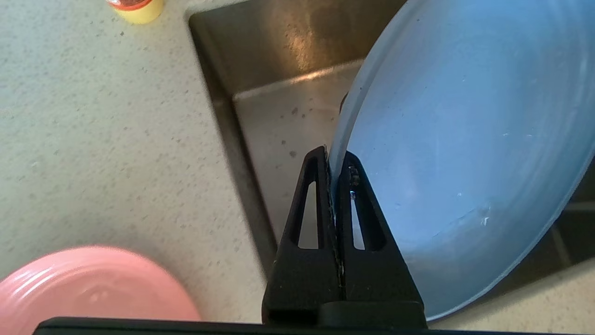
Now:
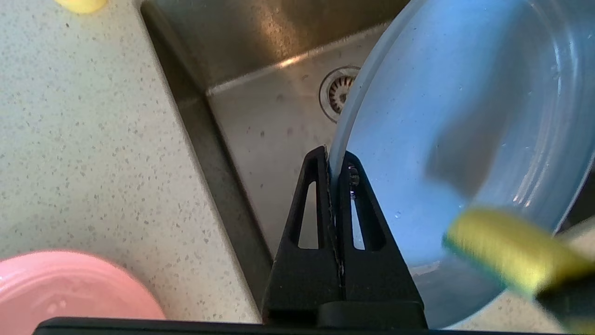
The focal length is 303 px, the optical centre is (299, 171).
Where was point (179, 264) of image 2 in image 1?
[211, 266]
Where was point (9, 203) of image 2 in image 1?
[61, 197]
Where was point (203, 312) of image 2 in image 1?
[231, 313]
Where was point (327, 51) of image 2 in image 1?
[352, 68]
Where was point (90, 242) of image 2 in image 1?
[131, 240]
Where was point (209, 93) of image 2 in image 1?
[236, 98]
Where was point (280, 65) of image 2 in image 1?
[305, 77]
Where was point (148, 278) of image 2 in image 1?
[181, 278]
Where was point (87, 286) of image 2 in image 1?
[128, 281]
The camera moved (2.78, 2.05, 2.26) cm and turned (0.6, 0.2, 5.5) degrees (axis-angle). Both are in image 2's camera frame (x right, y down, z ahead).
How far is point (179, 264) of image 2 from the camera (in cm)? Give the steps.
In image 1: (211, 266)
Lens distortion: small
Corrected for the turn = (211, 266) rotated by (-0.6, -0.2, -5.5) degrees = (219, 278)
Shift in x = 219 − 179 = 40 px
Pixels from centre = 219 − 299 = -80 px
Depth = (focal length × move right − pixels from centre × move ahead) ÷ shift = (303 × 2.78 − (-80) × 2.26) ÷ 40 = (842.34 − (-180.8)) ÷ 40 = 1023.14 ÷ 40 = 25.6 cm
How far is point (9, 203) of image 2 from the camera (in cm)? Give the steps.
In image 1: (61, 197)
Lens distortion: small
Corrected for the turn = (61, 197) rotated by (-0.6, -0.2, -5.5) degrees = (63, 223)
Shift in x = 63 − 9 = 54 px
Pixels from centre = 63 − 299 = -236 px
Depth = (focal length × move right − pixels from centre × move ahead) ÷ shift = (303 × 2.78 − (-236) × 2.26) ÷ 54 = (842.34 − (-533.36)) ÷ 54 = 1375.7 ÷ 54 = 25.5 cm
